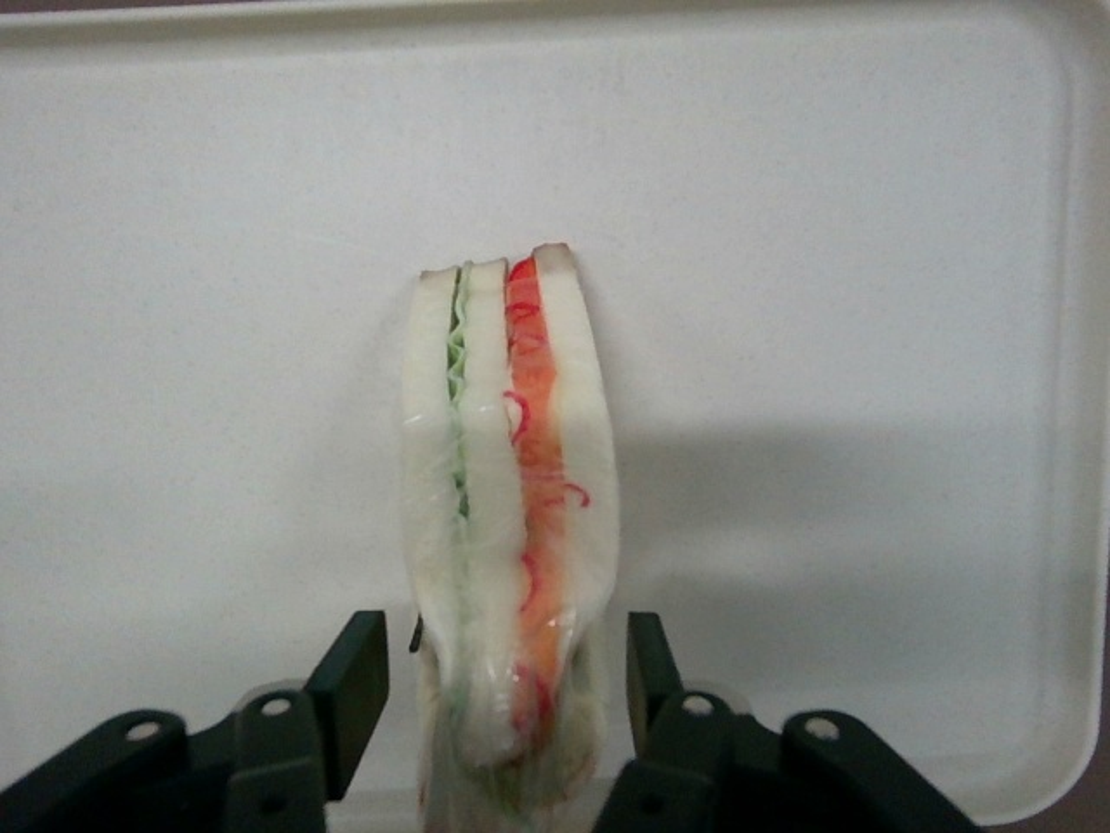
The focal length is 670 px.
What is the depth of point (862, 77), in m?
0.199
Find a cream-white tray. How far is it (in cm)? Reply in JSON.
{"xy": [835, 261], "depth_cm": 20.7}
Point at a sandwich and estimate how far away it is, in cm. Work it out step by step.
Pixel: (514, 504)
Edge pixels: (403, 543), (619, 536)
Span in pixels = √((619 − 403)² + (543 − 536)²) = 216 px
Actual span ≈ 4.8 cm
Distance from the camera = focal length × actual span / span in pixels = 670 × 4.8 / 216 = 14.9 cm
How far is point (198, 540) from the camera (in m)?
0.215
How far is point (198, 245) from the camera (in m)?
0.203
